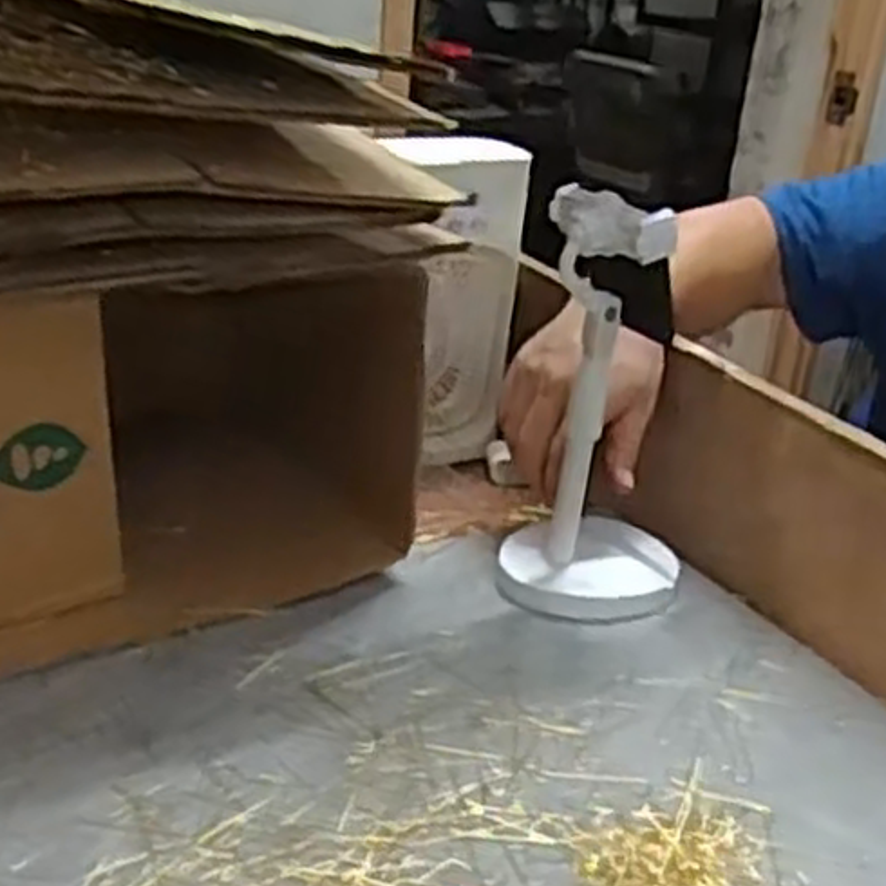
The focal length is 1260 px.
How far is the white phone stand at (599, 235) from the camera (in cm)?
79.8
